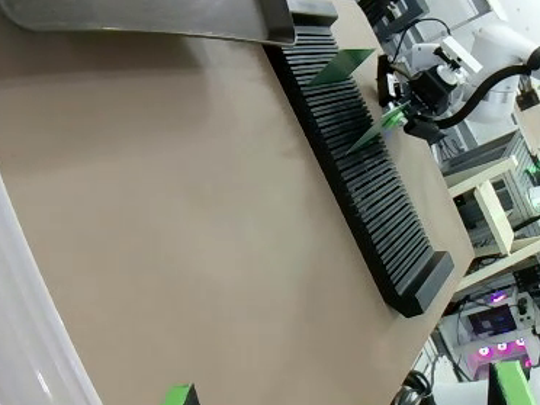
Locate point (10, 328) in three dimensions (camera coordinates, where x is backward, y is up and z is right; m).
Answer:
(-0.289, -0.074, -0.160)

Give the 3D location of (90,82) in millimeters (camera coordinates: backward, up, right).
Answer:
(-457, 111, -165)

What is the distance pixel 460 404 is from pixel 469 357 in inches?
62.72

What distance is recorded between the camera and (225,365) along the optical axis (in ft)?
1.51

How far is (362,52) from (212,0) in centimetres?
28.8

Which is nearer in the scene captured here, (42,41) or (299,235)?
(42,41)

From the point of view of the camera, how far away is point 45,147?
40.0cm

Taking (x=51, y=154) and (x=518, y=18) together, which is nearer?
(x=51, y=154)

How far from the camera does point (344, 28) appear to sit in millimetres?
952

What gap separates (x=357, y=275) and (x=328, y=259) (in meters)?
0.06

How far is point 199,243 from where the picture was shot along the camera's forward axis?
0.49 meters

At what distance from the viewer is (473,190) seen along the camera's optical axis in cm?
187.4

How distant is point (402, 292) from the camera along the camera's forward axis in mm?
715

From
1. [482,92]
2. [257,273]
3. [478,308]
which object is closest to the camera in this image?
[257,273]

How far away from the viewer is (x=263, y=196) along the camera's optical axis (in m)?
0.59

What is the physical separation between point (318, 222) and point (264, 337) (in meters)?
0.19

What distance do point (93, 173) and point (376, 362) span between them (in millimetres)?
427

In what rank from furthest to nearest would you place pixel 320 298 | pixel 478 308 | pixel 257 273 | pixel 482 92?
pixel 478 308, pixel 482 92, pixel 320 298, pixel 257 273

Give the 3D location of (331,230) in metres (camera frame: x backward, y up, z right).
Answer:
(-0.671, -0.035, 0.079)

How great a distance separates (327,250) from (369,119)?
11.43 inches

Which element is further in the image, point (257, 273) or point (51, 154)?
point (257, 273)

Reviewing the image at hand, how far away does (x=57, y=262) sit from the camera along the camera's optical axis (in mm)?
373

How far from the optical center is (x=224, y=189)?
0.55 metres
